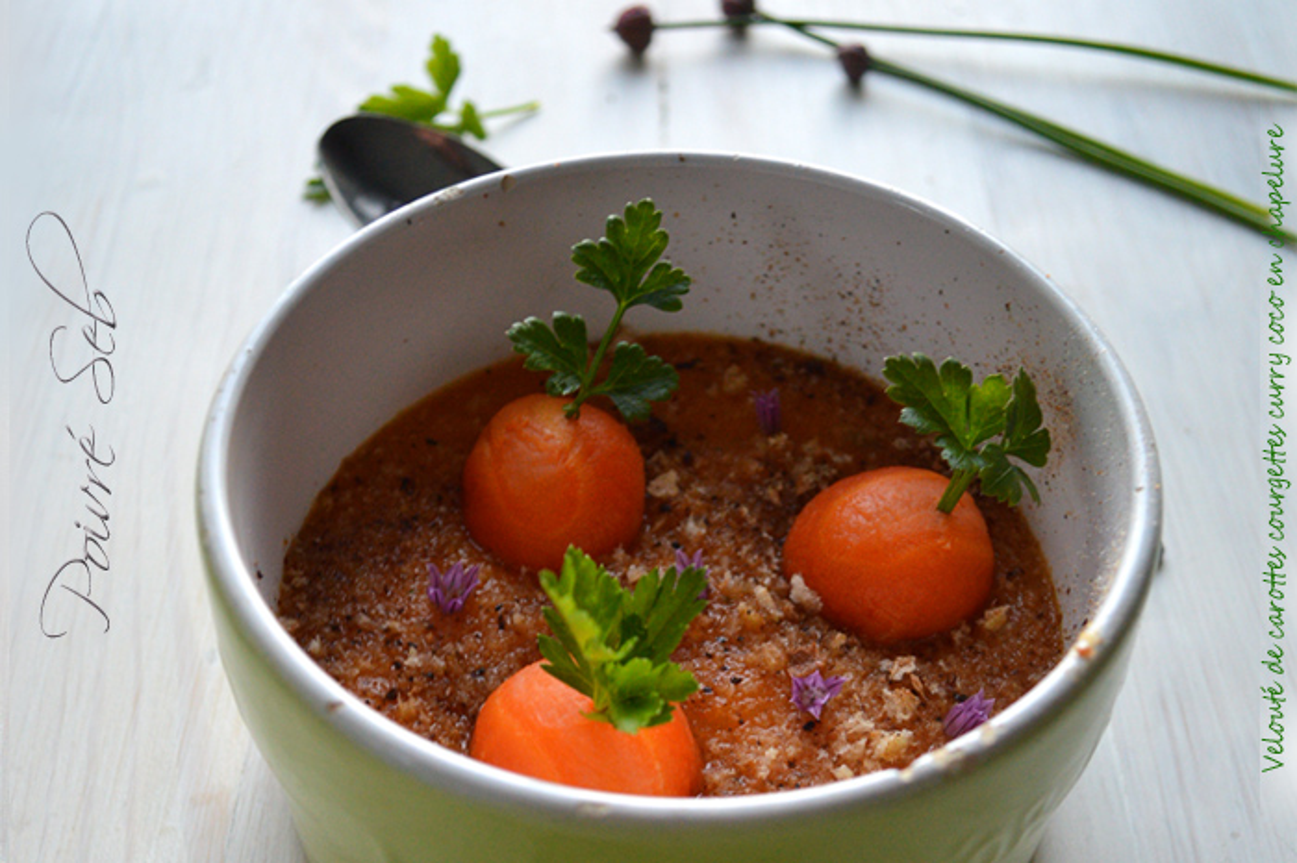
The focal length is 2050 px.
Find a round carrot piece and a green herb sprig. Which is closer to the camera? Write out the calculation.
Round carrot piece: at (580, 741), depth ≈ 26.0 cm
Green herb sprig: at (428, 104), depth ≈ 39.7 cm
Compare the depths: 26.0 < 39.7
Closer to the camera: round carrot piece
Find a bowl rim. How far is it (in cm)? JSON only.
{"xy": [671, 810], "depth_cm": 23.1}
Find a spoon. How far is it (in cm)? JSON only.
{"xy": [391, 163], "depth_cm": 35.2}
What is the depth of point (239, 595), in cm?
25.1
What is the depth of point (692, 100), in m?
0.42
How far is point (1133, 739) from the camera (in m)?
0.32
